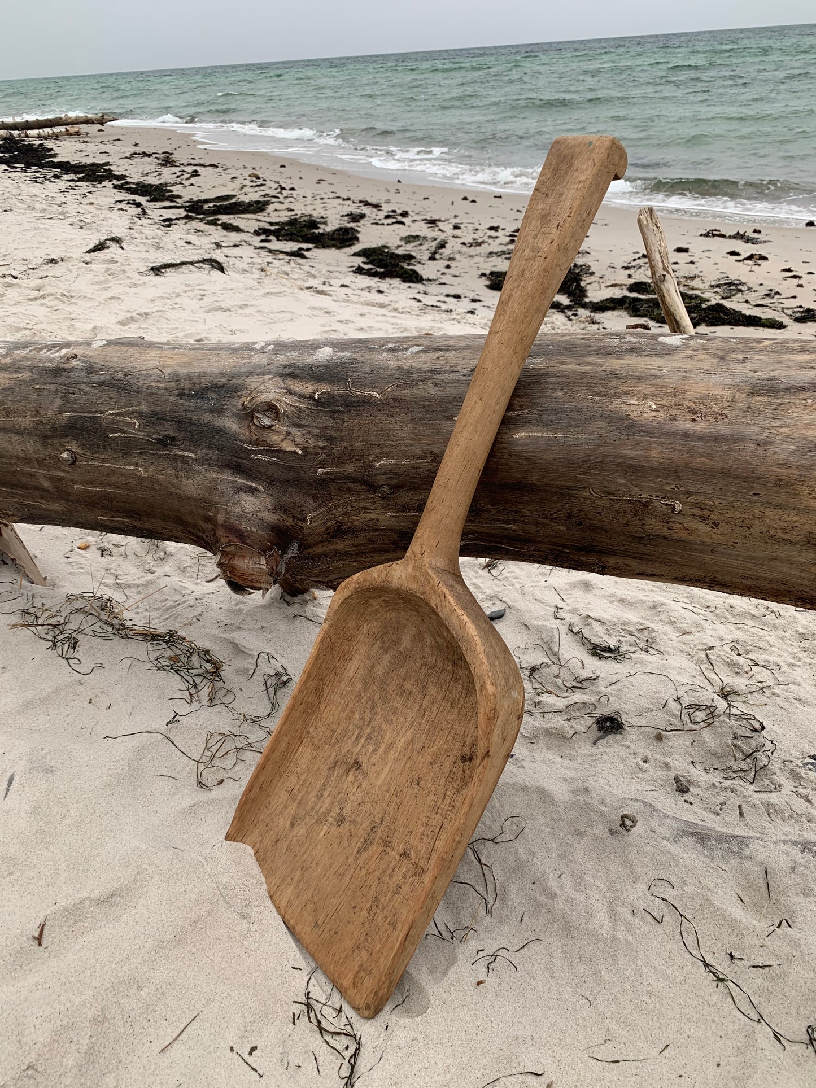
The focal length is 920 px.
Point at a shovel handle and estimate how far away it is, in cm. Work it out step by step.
Pixel: (518, 326)
Edges: (427, 564), (593, 136)
Apparent span = sqrt((593 - 427)^2 + (564 - 136)^2) = 459 px
Real span: about 49.3 cm
Depth = focal length * real span / apparent span = 920 * 49.3 / 459 = 98.8 cm
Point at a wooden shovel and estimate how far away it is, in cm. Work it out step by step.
Pixel: (409, 671)
Edges: (331, 978), (579, 136)
Apparent span = sqrt((579 - 331)^2 + (978 - 136)^2) = 878 px
Real span: about 94.3 cm
Depth = focal length * real span / apparent span = 920 * 94.3 / 878 = 98.8 cm
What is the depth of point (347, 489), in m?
1.09
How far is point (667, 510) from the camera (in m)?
0.98
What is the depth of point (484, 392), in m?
0.99
